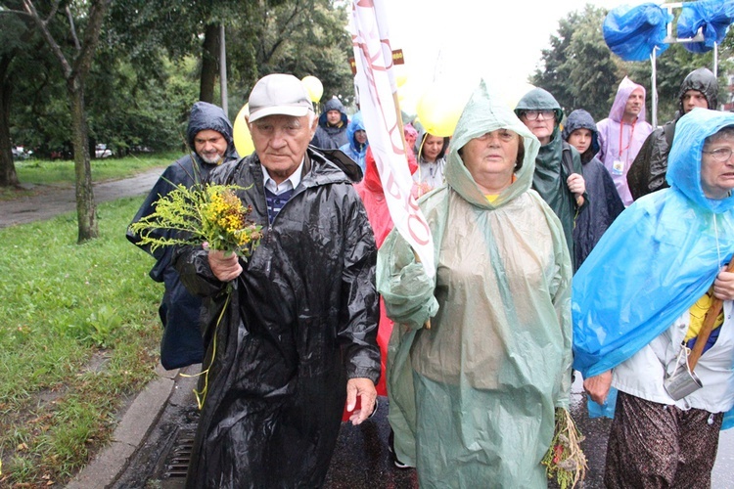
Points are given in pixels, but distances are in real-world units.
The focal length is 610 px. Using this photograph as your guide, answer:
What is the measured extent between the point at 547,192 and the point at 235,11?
8.56 metres

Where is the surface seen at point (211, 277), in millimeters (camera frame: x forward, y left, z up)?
(2207, 559, -118)

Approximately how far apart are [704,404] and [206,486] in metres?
2.00

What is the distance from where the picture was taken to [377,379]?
7.28 feet

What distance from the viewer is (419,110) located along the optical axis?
15.6 feet

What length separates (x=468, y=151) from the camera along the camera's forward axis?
245 cm

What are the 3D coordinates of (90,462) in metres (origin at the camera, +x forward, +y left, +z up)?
(3.38, 1.52, -1.20)

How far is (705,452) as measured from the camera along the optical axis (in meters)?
2.56

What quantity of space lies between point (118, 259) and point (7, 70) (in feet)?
40.6

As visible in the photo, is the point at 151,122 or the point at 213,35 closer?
the point at 213,35

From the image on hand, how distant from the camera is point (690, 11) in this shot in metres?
7.04

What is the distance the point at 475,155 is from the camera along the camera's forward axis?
2.42 metres

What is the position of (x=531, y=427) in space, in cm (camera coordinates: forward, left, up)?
(229, -62, -69)

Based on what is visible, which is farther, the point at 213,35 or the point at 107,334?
the point at 213,35

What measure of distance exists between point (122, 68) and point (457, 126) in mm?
19036

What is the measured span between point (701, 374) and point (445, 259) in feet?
3.87

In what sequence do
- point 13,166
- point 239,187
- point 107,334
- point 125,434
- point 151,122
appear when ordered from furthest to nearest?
point 151,122, point 13,166, point 107,334, point 125,434, point 239,187

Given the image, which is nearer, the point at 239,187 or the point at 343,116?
the point at 239,187

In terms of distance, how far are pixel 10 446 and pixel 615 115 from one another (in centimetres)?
564

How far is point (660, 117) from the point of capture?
36.8 metres

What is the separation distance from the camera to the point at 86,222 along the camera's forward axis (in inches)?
350

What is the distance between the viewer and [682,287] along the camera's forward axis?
7.80 ft

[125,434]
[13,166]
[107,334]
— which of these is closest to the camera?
[125,434]
